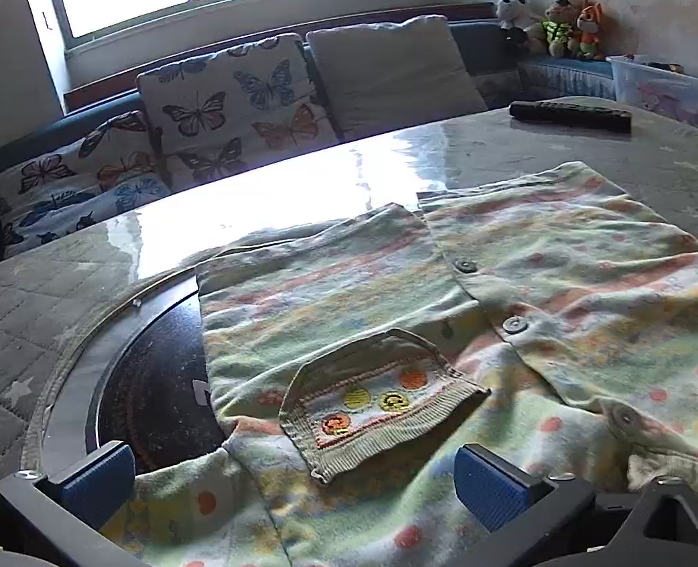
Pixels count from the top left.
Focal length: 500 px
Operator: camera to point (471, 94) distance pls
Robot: About 183 cm
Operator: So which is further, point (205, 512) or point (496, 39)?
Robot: Point (496, 39)
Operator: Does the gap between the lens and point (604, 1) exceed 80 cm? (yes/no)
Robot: Yes
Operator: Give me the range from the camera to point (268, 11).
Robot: About 229 cm
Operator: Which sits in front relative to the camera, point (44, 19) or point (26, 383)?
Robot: Point (26, 383)
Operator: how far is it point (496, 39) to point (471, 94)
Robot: About 39 cm
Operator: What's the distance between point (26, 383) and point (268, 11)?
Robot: About 251 cm
